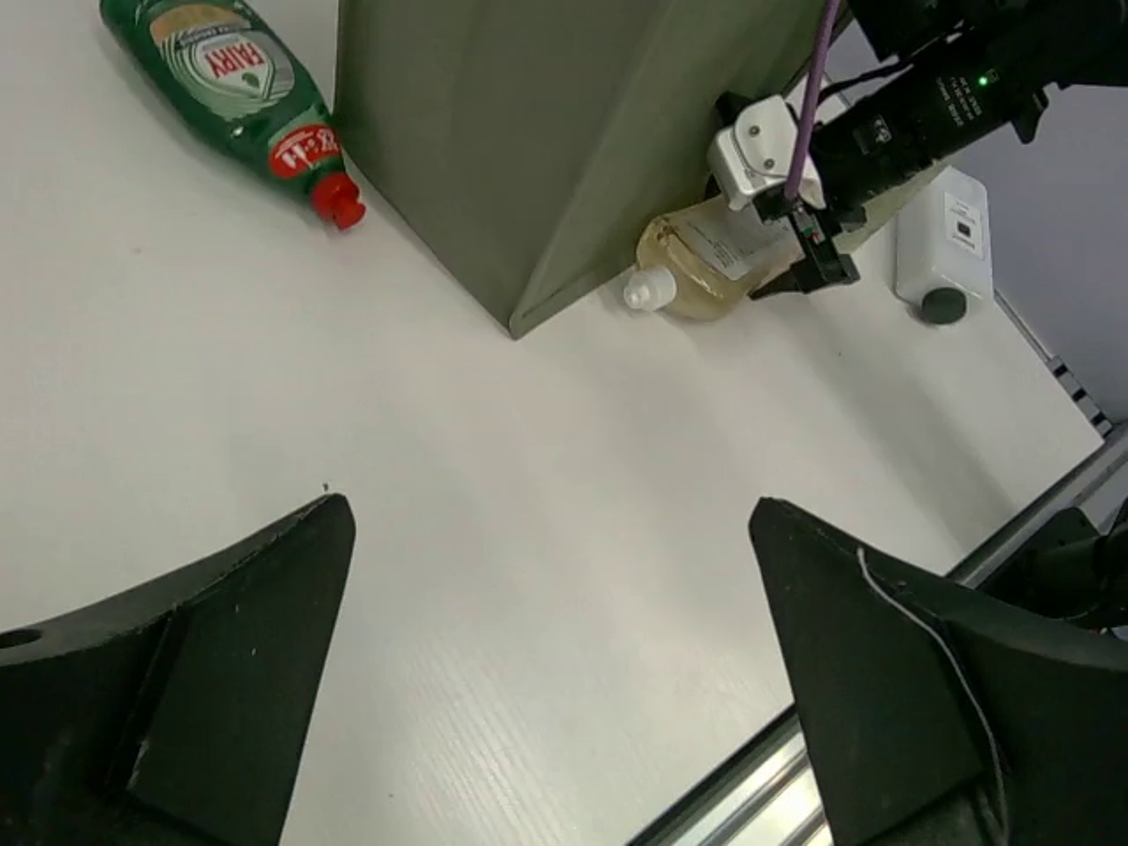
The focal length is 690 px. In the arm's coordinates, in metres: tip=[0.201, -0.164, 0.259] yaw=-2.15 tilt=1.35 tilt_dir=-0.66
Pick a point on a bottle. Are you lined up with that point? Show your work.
Bottle: pixel (217, 62)
Spot straight below the gripper: (404, 669)
Offset right in the image ≈ -0.161 m
Offset up in the image ≈ 0.341 m
Image right, in the arm's axes = (cos(yaw), sin(yaw)) = (cos(-2.15), sin(-2.15)) = (-0.547, -0.837)
Image up, in the arm's axes = (-sin(yaw), cos(yaw)) = (0.837, -0.547)
Move = offset right · image right + offset up · image up = -0.161 · (-0.547, -0.837) + 0.341 · (0.837, -0.547) = (0.373, -0.052) m
Goal = tip + move = (0.201, -0.164) + (0.373, -0.052) = (0.574, -0.216) m
Length of the move = √(0.373² + (-0.052)²) = 0.377 m
Lined up (within 0.02 m)? 0.377 ≥ 0.02, so no
